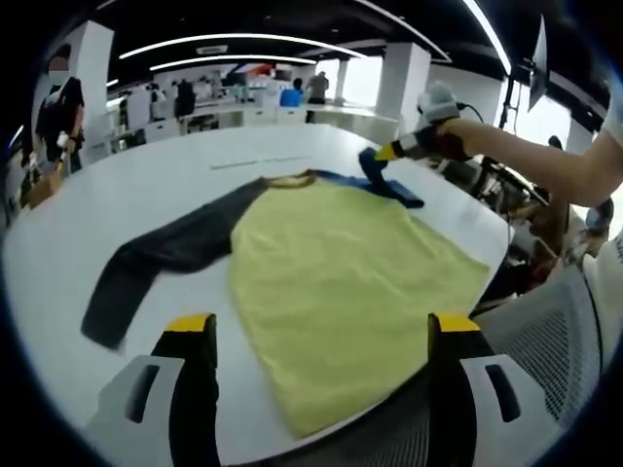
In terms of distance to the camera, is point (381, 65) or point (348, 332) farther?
point (381, 65)

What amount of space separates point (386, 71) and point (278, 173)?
4463 mm

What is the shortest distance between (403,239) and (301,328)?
0.716 feet

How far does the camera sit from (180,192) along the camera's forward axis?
0.366 m

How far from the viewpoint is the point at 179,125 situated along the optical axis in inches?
64.15

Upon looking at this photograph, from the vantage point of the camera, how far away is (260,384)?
0.443ft

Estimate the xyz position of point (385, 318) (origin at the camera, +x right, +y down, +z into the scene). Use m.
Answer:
(0.071, 0.096, 0.202)

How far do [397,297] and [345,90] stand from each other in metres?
5.967

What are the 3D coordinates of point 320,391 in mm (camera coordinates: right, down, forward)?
(0, 136, 135)

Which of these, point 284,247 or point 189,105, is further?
point 189,105

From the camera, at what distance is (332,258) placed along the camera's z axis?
0.877 feet

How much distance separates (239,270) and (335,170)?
38.7cm

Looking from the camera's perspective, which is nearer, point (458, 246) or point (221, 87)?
point (458, 246)

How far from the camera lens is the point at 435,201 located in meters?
0.468

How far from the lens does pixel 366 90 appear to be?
420.3 cm

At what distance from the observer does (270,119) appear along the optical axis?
6.976ft

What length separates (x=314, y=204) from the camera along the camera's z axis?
371mm
